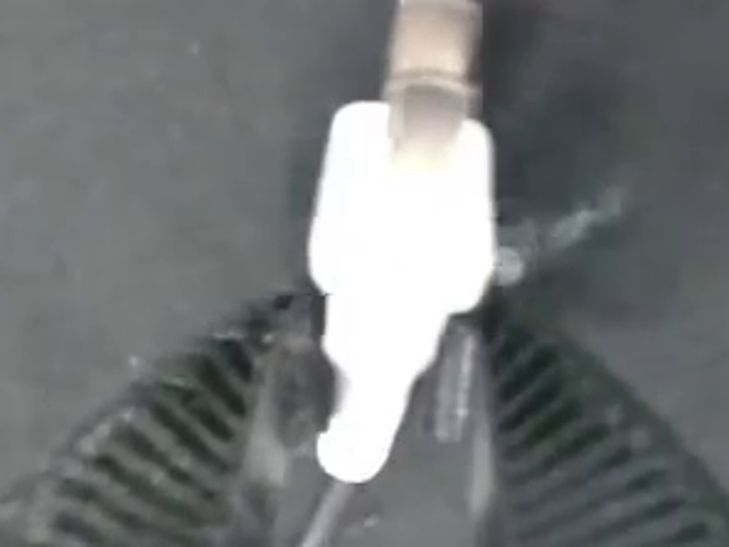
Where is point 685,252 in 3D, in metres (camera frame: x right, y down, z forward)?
(0.033, -0.002, 0.113)

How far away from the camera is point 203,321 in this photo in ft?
0.40

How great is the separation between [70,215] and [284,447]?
32 mm

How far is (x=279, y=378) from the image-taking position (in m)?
0.11

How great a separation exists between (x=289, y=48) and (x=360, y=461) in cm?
4.8

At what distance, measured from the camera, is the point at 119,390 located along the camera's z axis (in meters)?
0.13

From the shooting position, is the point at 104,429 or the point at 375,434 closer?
the point at 104,429

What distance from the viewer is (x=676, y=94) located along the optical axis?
0.337ft

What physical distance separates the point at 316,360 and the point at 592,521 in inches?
1.40

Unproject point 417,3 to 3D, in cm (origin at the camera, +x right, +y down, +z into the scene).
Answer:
(0.5, -2.3, 9.5)

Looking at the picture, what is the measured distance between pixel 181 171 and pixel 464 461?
47mm

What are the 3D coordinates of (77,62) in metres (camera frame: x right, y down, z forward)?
(-0.027, -0.020, 0.107)

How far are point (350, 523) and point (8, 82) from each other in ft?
0.21

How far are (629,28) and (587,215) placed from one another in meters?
0.02

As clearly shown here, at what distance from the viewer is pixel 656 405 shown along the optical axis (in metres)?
0.12

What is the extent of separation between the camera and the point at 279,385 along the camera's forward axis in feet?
0.36

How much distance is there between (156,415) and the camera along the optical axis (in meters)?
0.10

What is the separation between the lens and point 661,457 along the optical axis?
9.8 cm

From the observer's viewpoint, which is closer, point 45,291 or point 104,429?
point 104,429

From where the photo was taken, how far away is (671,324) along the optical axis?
118 millimetres
